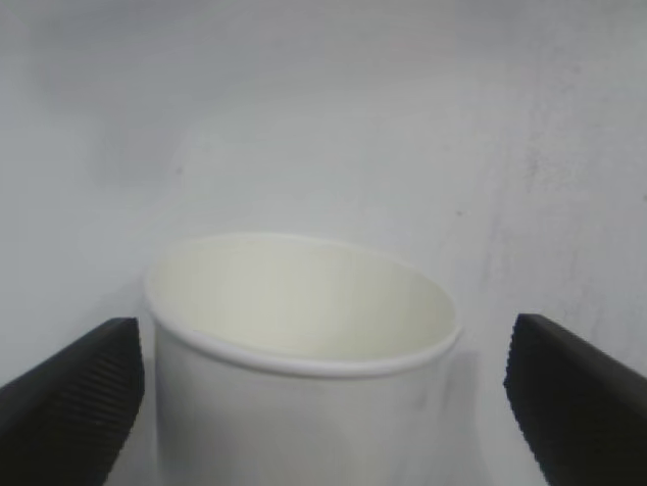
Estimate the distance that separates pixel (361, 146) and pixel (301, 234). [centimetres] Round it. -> 3 cm
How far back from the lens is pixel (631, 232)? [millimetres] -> 141 mm
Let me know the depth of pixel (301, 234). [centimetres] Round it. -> 14 cm
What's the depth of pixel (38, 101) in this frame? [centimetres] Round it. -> 14 cm
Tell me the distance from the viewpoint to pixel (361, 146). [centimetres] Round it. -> 14 cm
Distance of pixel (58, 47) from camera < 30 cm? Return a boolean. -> true
